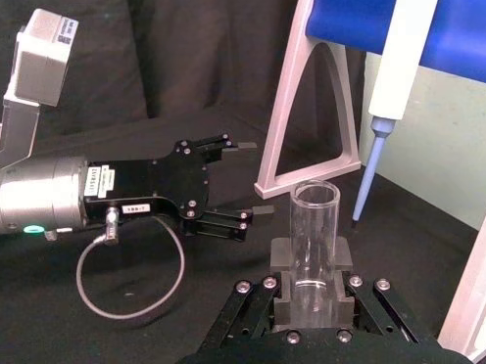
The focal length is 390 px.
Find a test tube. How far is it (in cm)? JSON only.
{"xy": [314, 197], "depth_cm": 14.8}
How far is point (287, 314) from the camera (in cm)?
13.9
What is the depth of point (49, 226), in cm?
29.4
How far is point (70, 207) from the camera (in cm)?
28.9
